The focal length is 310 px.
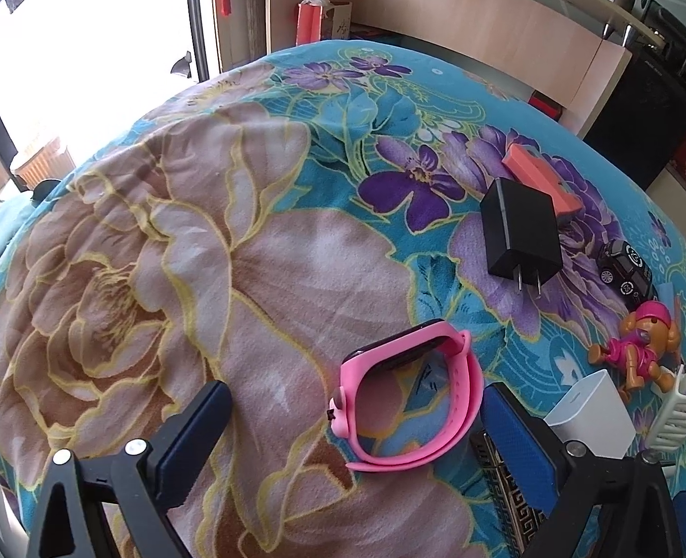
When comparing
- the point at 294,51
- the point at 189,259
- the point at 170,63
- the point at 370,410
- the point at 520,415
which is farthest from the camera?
the point at 170,63

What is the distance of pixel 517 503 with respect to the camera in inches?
3.15

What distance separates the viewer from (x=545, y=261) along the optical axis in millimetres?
130

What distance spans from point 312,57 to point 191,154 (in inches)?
8.08

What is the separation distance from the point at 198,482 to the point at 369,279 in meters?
0.116

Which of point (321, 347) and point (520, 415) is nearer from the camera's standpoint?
point (520, 415)

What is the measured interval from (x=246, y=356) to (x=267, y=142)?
0.411ft

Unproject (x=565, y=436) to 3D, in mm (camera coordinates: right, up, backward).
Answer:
(95, -66, -92)

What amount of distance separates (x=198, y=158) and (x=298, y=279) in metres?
0.103

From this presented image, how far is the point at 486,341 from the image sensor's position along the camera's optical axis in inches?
5.03

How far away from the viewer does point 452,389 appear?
0.376 feet

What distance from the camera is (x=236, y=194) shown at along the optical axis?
15.2cm

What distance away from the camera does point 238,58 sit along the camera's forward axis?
1043 millimetres

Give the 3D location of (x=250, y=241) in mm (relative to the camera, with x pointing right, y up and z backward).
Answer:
(-44, 18, -141)

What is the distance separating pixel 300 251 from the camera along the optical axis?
0.469 feet

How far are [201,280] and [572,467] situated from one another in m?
0.153

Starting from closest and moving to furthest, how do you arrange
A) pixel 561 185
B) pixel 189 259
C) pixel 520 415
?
pixel 520 415
pixel 189 259
pixel 561 185

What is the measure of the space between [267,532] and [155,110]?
0.301m

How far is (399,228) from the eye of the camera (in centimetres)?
15.8

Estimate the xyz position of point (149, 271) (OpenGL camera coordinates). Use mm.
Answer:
(-94, 5, -127)

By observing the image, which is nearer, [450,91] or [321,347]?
[321,347]

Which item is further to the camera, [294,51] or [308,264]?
[294,51]

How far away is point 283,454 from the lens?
0.325ft
